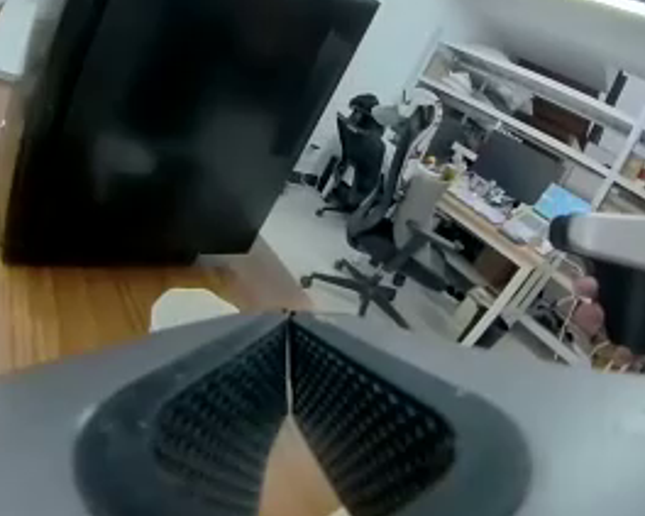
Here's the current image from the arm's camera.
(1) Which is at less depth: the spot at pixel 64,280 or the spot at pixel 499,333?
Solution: I'd say the spot at pixel 64,280.
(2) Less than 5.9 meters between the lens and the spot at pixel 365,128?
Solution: Yes
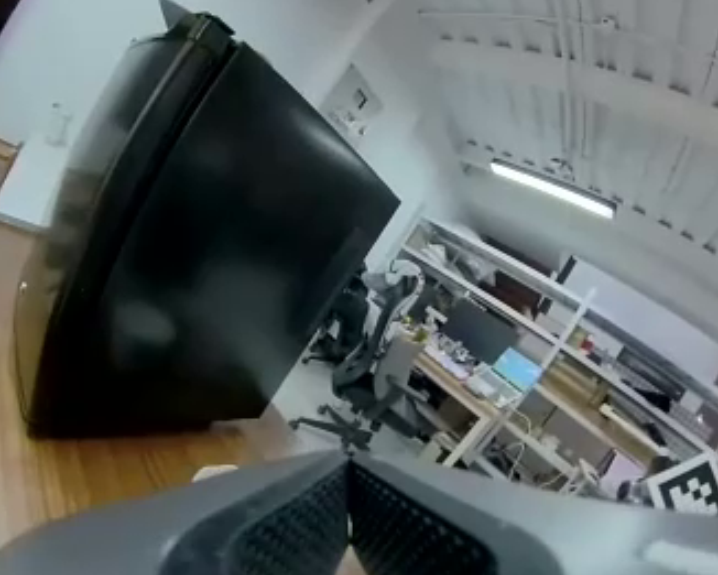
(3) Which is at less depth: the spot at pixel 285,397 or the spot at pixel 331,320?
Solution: I'd say the spot at pixel 285,397.
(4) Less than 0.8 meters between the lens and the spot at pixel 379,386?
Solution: No
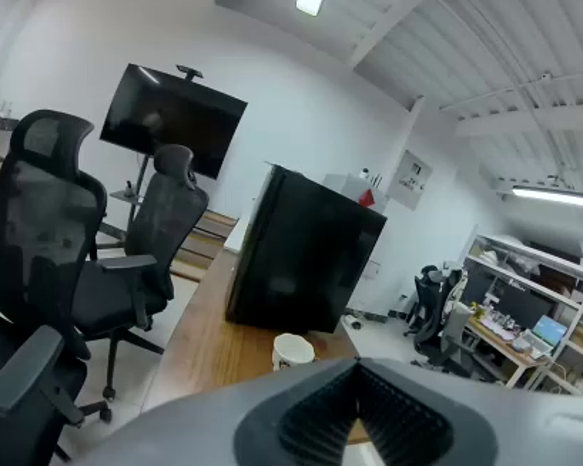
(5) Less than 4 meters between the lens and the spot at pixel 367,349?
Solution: Yes
